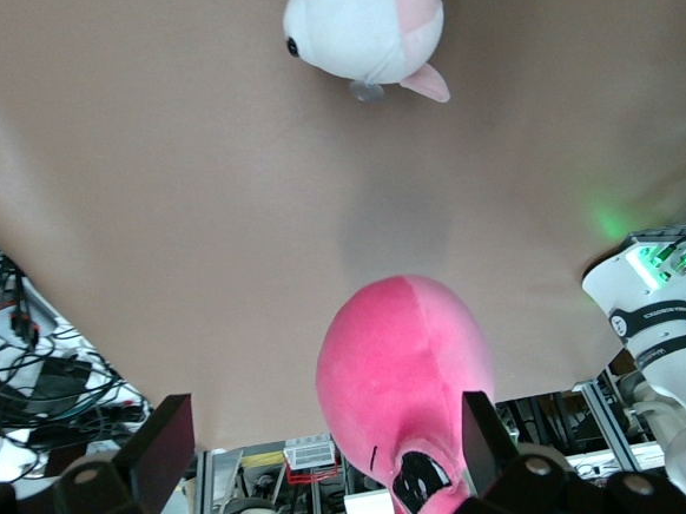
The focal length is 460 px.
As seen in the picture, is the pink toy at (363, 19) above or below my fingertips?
The pink toy at (363, 19) appears above the fingertips in the picture.
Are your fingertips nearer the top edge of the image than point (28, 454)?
Yes.
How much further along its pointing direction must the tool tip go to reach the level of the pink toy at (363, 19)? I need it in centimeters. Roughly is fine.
16 cm from the fingertips.
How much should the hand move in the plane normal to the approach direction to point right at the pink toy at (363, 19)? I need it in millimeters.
Move the gripper 16 mm to the right and 184 mm up.
